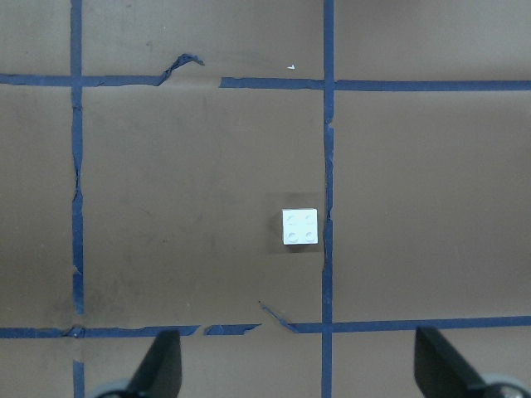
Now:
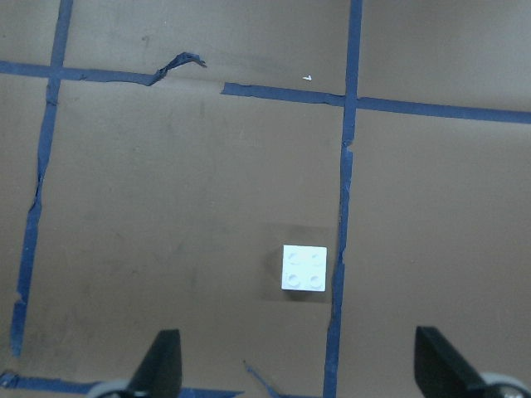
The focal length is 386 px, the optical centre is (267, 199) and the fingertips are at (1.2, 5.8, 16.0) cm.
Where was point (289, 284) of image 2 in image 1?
[289, 240]
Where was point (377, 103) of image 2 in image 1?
[352, 84]
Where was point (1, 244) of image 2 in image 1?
[54, 229]
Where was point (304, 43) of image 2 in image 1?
[285, 36]
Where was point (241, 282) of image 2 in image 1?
[251, 241]
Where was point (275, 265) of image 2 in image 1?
[277, 226]
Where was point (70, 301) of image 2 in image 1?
[117, 268]
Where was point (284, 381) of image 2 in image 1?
[291, 313]
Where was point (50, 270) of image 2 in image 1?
[97, 246]
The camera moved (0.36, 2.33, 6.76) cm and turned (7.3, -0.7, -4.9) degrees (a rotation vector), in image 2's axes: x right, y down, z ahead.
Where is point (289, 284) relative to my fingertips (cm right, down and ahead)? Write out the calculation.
Match in image 1: (289, 240)
Lens distortion: small
Without the rotation = (289, 240) rotated by (-7.3, 0.7, 4.9) degrees = (288, 293)
Parallax in y = 293 − 284 = 9 px, too small to triangulate
Depth by eye ≈ 27.8 cm
Right of the camera = (x − centre x) × depth / focal length = (289 − 267) × 27.8 / 386 = 1.6 cm
Down from the camera = (y − centre y) × depth / focal length = (284 − 199) × 27.8 / 386 = 6.1 cm
From the fingertips = (right, down, depth) − fingertips = (1.6, 6.1, 27.8) − (1.2, 5.8, 16.0) = (0.4, 0.3, 11.8) cm
Between the fingers? no
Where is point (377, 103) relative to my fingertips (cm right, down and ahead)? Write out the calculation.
Match in image 1: (352, 84)
Lens distortion: small
Without the rotation = (352, 84) rotated by (-7.3, 0.7, 4.9) degrees = (362, 143)
Parallax in y = 143 − 103 = 40 px
Pixels from centre = 143 − 199 = -56 px
Depth = (focal length × move down − pixels from centre × move ahead) / parallax = (386 × 2.33 − (-56) × 6.76) / 40 = (899.38 − (-378.56)) / 40 = 1277.94 / 40 = 31.9 cm
Right of the camera = (x − centre x) × depth / focal length = (377 − 267) × 31.9 / 386 = 9.1 cm
Down from the camera = (y − centre y) × depth / focal length = (103 − 199) × 31.9 / 386 = -7.9 cm
From the fingertips = (right, down, depth) − fingertips = (9.1, -7.9, 31.9) − (1.2, 5.8, 16.0) = (7.9, -13.7, 15.9) cm
Between the fingers? no
